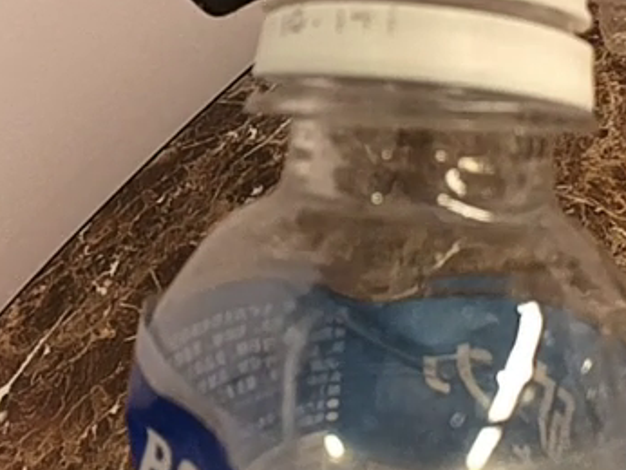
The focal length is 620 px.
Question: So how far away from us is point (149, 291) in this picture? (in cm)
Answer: I'd estimate 53.8 centimeters.

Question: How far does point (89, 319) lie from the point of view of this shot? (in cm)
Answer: About 53.3 centimeters from the camera.

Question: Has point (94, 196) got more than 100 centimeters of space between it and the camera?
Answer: nope

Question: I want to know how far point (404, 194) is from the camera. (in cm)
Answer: About 6.9 centimeters from the camera.

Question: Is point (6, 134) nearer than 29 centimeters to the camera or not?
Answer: nope

